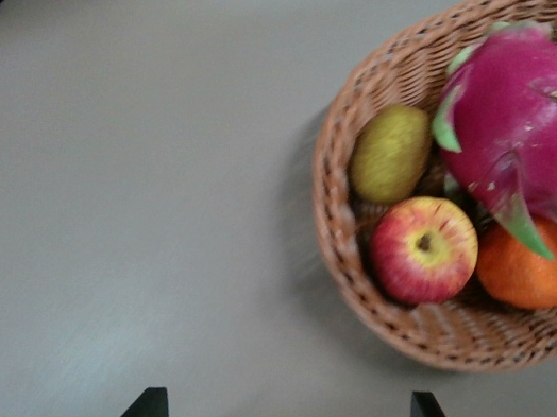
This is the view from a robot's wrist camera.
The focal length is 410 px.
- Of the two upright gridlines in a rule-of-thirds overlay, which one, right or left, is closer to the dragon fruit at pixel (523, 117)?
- right
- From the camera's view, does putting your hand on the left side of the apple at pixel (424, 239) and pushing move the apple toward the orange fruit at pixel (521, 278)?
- yes
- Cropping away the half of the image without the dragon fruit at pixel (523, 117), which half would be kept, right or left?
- right
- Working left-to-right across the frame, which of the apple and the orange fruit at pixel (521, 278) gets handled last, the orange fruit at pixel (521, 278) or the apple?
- the orange fruit
